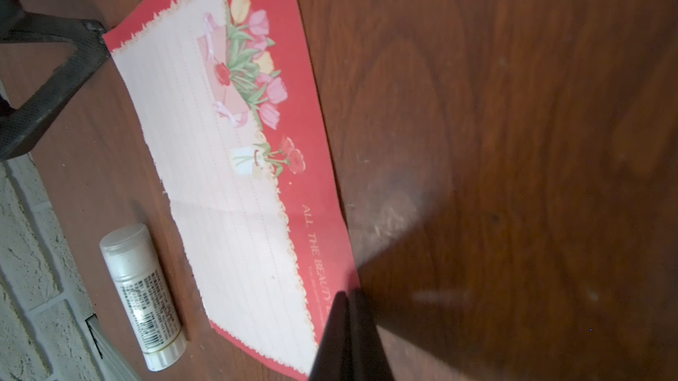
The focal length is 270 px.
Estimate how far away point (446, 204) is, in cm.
7.0
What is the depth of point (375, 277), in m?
0.090
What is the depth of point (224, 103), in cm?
10.7
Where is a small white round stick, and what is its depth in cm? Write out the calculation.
Pixel: (145, 301)
Opposite edges: (120, 228), (169, 365)
Apparent span = √((169 - 120)² + (365 - 228)²) = 145 px
True span ≈ 10.0 cm
Distance = focal length · true span / apparent span = 270 · 10.0 / 145 = 18.6 cm
